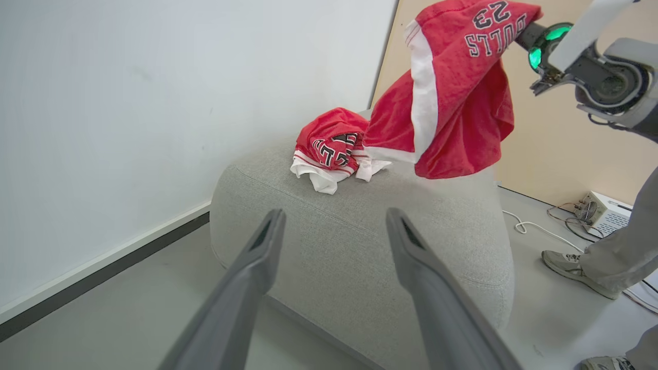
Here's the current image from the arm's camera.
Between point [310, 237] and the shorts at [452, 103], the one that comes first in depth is the shorts at [452, 103].
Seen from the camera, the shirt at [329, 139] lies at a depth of 42.2 cm.
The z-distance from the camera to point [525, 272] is 87.0 cm.
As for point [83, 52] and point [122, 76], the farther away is point [122, 76].
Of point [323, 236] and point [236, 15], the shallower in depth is point [323, 236].
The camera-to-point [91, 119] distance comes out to 41.9 cm.
